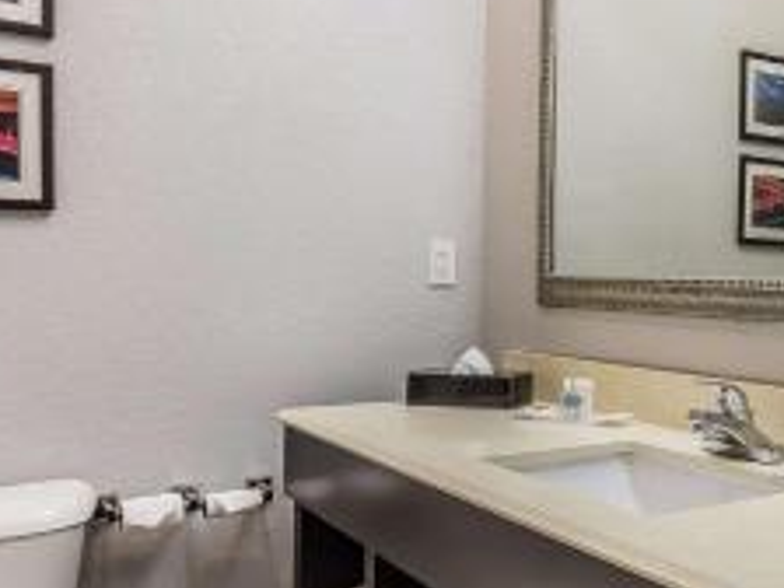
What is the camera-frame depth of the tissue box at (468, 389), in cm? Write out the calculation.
Opposite edges: (404, 388), (532, 390)
Real size across the line of sight ~ 25.7 cm
Apparent size = sqrt((532 - 404)**2 + (390 - 388)**2) = 128 px
Focal length ~ 910 px
Depth = focal length * real size / apparent size = 910 * 25.7 / 128 = 182.7 cm
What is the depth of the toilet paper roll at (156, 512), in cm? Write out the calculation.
Opposite edges: (120, 516), (185, 506)
Real size across the line of sight ~ 12.0 cm
Apparent size = sqrt((185 - 120)**2 + (516 - 506)**2) = 66 px
Depth = focal length * real size / apparent size = 910 * 12.0 / 66 = 165.5 cm
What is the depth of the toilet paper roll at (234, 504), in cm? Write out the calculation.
Opposite edges: (204, 505), (264, 499)
Real size across the line of sight ~ 11.6 cm
Apparent size = sqrt((264 - 204)**2 + (505 - 499)**2) = 60 px
Depth = focal length * real size / apparent size = 910 * 11.6 / 60 = 175.9 cm
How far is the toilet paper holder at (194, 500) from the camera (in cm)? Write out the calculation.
Opposite edges: (93, 515), (274, 495)
Real size across the line of sight ~ 35.1 cm
Apparent size = sqrt((274 - 93)**2 + (515 - 495)**2) = 182 px
Depth = focal length * real size / apparent size = 910 * 35.1 / 182 = 175.5 cm
